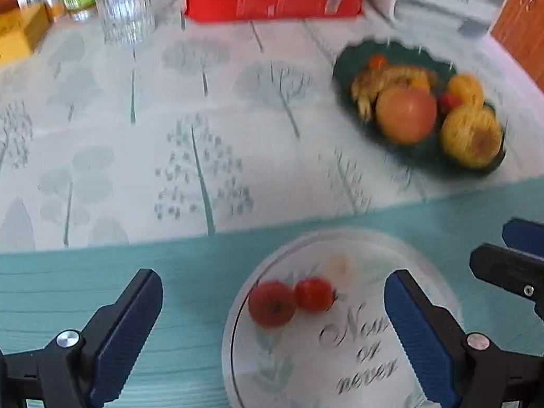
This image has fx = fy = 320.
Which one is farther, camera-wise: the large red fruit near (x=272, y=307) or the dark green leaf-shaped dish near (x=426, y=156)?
the dark green leaf-shaped dish
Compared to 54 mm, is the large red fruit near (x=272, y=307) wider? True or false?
false
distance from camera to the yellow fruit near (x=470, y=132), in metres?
0.273 m
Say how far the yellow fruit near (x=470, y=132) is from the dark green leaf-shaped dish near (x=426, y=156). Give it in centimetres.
5.4 cm
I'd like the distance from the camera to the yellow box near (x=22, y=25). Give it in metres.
0.323 m
